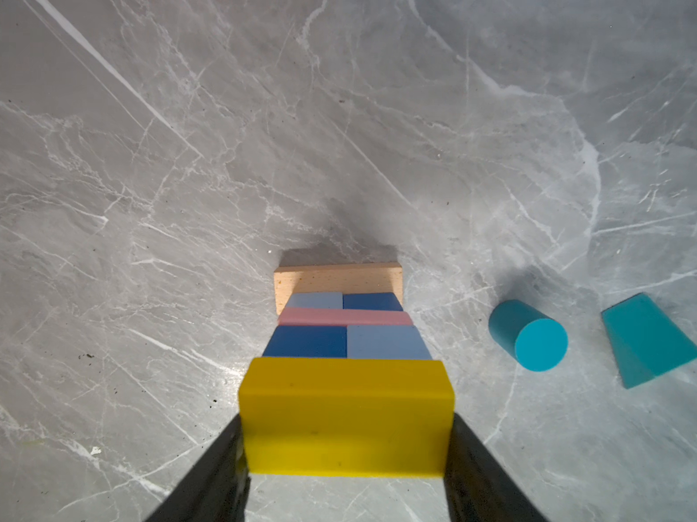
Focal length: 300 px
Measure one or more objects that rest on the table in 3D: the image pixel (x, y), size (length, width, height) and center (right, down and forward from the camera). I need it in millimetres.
blue cylinder: [537, 341]; [33, 28, 30]; [104, 39, 181] mm

